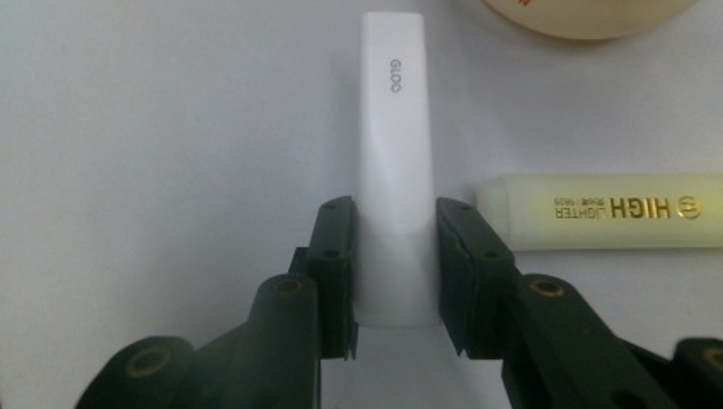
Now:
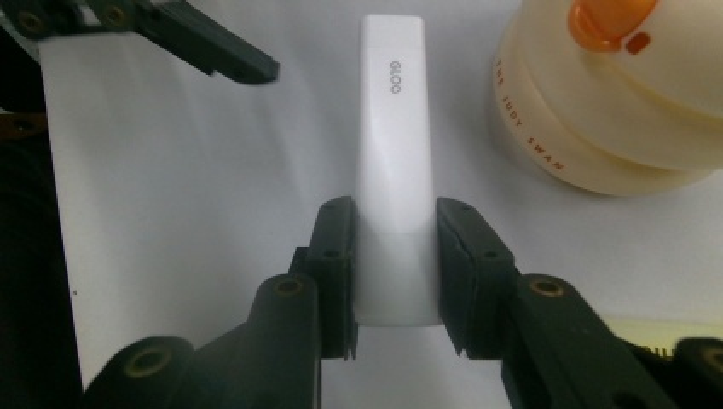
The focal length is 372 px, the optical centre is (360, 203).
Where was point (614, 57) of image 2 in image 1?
out of view
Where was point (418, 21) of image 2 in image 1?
moved
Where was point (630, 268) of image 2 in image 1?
[613, 125]
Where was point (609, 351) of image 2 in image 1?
on the gripper
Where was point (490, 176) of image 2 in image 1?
[450, 37]
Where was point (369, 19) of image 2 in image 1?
moved
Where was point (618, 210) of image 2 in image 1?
[597, 63]
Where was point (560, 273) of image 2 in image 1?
[535, 137]
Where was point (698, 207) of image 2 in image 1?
[687, 52]
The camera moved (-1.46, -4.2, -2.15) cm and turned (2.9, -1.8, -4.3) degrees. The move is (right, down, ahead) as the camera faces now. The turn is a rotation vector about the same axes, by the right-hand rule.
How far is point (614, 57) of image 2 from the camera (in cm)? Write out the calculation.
Same point in image 1: out of view, so can't triangulate
Estimated depth ~ 9.5 cm
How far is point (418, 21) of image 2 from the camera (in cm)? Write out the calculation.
Same point in image 1: it moved, so can't triangulate
Estimated depth ~ 9.2 cm
